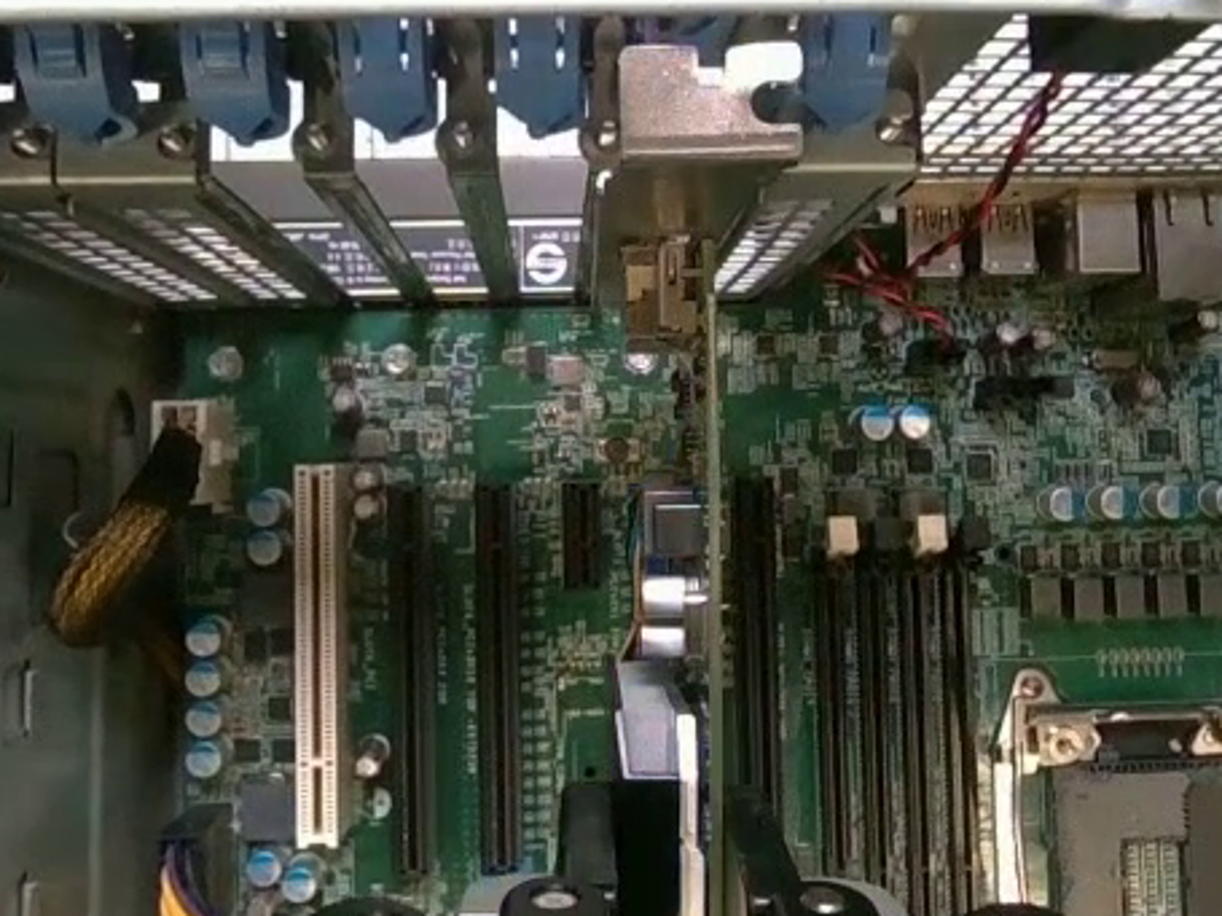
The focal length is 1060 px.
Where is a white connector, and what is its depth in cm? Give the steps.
Position in the image: (318, 643)
Endpoints: (323, 463), (323, 844)
Apparent span = 844 − 463 = 381 px
True span ≈ 8.6 cm
Distance from the camera = focal length × true span / apparent span = 1060 × 8.6 / 381 = 23.9 cm
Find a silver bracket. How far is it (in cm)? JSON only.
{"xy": [696, 130], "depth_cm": 14.1}
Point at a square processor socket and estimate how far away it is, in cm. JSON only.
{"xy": [1164, 826], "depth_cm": 25.2}
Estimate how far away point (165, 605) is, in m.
0.25
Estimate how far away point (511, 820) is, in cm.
24.9
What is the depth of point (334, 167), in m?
0.15
